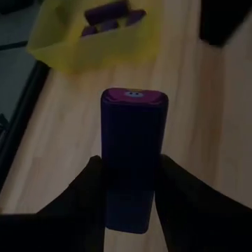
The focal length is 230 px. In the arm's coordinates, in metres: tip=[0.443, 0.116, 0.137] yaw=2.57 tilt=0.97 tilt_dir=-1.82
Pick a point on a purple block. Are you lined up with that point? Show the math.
Purple block: pixel (131, 151)
Spot straight below the gripper: (131, 167)
Error right in the image: about 0.007 m
Error up in the image: about -0.002 m
Image right, in the arm's axes = (cos(yaw), sin(yaw)) = (cos(2.57), sin(2.57)) = (-0.841, 0.541)
Image up, in the arm's axes = (-sin(yaw), cos(yaw)) = (-0.541, -0.841)
Move = error right * image right + error up * image up = 0.007 * (-0.841, 0.541) + (-0.002) * (-0.541, -0.841) = (-0.005, 0.005) m
Goal = tip + move = (0.443, 0.116) + (-0.005, 0.005) = (0.438, 0.121) m
Length of the move = sqrt((-0.005)^2 + 0.005^2) = 0.007 m
Lined up (within 0.02 m)? 0.007 < 0.02, so yes
